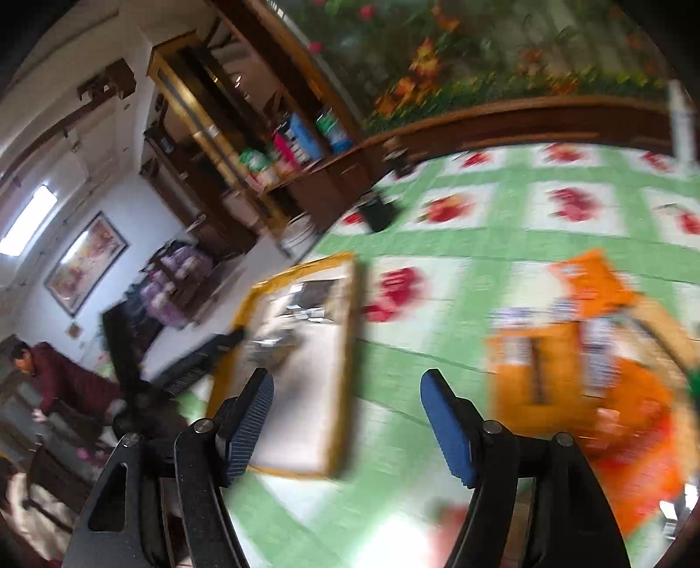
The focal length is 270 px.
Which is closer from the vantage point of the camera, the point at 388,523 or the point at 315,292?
the point at 388,523

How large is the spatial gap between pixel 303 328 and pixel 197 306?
335.6 cm

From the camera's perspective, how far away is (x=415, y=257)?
34.8 centimetres

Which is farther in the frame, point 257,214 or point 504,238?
point 257,214

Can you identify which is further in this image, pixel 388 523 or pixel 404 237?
pixel 404 237

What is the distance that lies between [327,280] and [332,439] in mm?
223

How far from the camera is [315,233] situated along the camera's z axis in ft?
6.425

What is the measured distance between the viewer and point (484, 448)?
0.212 ft

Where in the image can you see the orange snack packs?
[582, 375]

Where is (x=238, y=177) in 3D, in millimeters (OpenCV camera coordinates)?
(-932, -1084, 2028)

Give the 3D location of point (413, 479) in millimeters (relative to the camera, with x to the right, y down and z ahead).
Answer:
(51, 135, 166)

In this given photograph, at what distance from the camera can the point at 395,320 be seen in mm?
292

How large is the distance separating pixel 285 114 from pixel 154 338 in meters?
3.815

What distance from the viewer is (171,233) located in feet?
13.455

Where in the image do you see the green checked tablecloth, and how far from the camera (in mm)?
(437, 244), 342 mm

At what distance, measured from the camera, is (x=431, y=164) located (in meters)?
0.550

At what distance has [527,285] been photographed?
0.223 meters

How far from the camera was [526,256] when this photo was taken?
0.806ft

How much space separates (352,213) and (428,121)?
34.46 inches
